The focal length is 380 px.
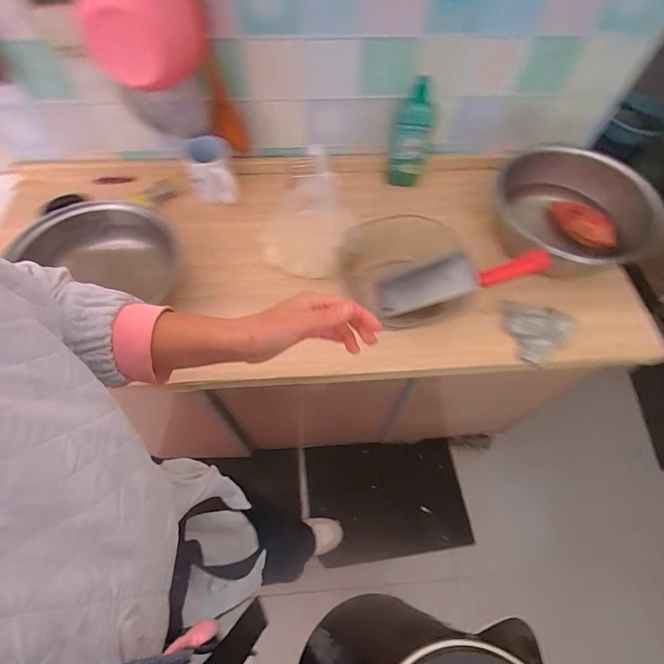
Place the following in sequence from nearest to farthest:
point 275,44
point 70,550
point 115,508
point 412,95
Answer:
point 70,550, point 115,508, point 275,44, point 412,95

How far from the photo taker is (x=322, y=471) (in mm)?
1234

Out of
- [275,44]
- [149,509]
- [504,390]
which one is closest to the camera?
[149,509]

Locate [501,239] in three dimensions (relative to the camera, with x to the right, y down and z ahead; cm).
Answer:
(31.4, -17.2, 70.4)

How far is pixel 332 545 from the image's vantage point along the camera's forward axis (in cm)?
108.1

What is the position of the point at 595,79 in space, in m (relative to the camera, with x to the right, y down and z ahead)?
(0.505, -0.484, 0.726)

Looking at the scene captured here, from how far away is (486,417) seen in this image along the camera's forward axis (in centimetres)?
96.8

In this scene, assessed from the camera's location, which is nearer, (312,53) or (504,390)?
(312,53)

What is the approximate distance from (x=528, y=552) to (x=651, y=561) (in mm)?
345

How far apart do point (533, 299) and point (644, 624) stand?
47.50 inches

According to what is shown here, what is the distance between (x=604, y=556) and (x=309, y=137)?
155.7cm

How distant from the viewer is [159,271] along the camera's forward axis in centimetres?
67.9

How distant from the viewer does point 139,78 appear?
24.95 inches

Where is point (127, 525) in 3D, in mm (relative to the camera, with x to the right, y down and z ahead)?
(-118, 112, 219)

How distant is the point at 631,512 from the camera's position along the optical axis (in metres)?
1.241

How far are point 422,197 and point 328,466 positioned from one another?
0.868 metres

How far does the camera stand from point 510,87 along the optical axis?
0.727 meters

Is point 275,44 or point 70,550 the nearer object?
point 70,550

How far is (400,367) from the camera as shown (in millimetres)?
613

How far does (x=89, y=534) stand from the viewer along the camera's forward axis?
0.200 metres

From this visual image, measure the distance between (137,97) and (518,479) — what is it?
1610 mm

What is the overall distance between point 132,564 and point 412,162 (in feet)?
2.508
